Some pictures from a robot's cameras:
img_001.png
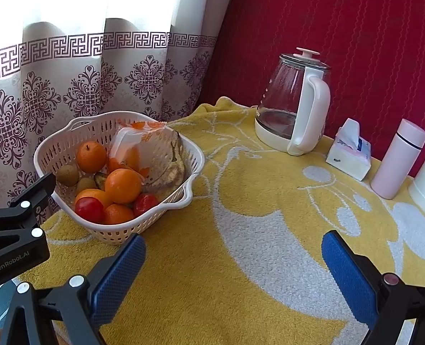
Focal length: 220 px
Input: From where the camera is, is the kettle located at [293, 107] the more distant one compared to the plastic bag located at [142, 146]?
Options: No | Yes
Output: Yes
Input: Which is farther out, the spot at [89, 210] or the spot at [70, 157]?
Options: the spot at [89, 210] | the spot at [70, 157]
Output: the spot at [70, 157]
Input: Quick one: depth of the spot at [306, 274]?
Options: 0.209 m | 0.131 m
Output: 0.209 m
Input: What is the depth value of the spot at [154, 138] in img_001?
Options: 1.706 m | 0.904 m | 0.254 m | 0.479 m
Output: 0.254 m
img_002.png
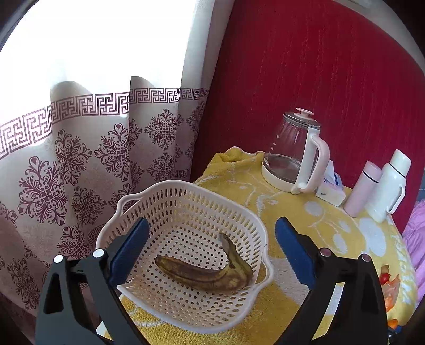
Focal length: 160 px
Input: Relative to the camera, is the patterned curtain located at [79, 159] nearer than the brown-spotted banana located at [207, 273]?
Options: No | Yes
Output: No
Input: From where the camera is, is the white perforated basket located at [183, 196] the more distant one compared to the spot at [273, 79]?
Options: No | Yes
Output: No
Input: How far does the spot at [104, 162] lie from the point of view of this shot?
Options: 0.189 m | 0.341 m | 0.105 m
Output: 0.341 m
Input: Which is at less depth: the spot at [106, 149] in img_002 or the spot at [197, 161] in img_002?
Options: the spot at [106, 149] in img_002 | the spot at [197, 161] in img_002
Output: the spot at [106, 149] in img_002
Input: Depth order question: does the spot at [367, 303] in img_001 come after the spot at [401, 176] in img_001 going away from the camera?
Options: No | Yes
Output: No
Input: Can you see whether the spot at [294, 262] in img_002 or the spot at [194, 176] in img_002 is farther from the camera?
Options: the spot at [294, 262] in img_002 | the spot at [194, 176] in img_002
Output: the spot at [194, 176] in img_002
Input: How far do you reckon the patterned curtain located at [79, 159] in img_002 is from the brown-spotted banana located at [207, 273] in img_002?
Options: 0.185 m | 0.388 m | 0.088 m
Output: 0.388 m
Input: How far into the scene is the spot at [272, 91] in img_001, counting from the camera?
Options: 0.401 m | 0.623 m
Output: 0.401 m
